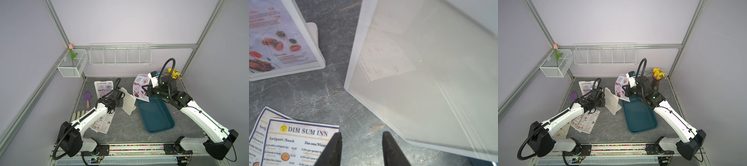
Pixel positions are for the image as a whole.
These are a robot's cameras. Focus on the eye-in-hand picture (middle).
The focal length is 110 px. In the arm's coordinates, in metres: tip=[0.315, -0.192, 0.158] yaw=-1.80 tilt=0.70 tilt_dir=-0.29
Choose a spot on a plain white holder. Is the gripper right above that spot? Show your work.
Plain white holder: pixel (423, 62)
Where the gripper would land: (356, 117)
Error right in the image ≈ 0.043 m
Error up in the image ≈ 0.052 m
Image right, in the arm's axes = (cos(yaw), sin(yaw)) = (cos(-1.80), sin(-1.80)) = (-0.227, -0.974)
Image up, in the arm's axes = (-sin(yaw), cos(yaw)) = (0.974, -0.227)
Move = error right · image right + error up · image up = 0.043 · (-0.227, -0.974) + 0.052 · (0.974, -0.227) = (0.041, -0.054) m
Target = tip + move = (0.315, -0.192) + (0.041, -0.054) = (0.356, -0.246) m
Length of the move = √(0.041² + (-0.054)²) = 0.068 m
Lined up (within 0.02 m)? 0.068 ≥ 0.02, so no
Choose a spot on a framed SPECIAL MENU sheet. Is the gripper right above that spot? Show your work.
Framed SPECIAL MENU sheet: pixel (249, 27)
Where the gripper would land: (356, 117)
Error right in the image ≈ -0.139 m
Error up in the image ≈ 0.114 m
Image right, in the arm's axes = (cos(yaw), sin(yaw)) = (cos(-1.80), sin(-1.80)) = (-0.227, -0.974)
Image up, in the arm's axes = (-sin(yaw), cos(yaw)) = (0.974, -0.227)
Move = error right · image right + error up · image up = -0.139 · (-0.227, -0.974) + 0.114 · (0.974, -0.227) = (0.143, 0.110) m
Target = tip + move = (0.315, -0.192) + (0.143, 0.110) = (0.458, -0.082) m
Length of the move = √(0.143² + 0.110²) = 0.180 m
Lined up (within 0.02 m)? 0.180 ≥ 0.02, so no
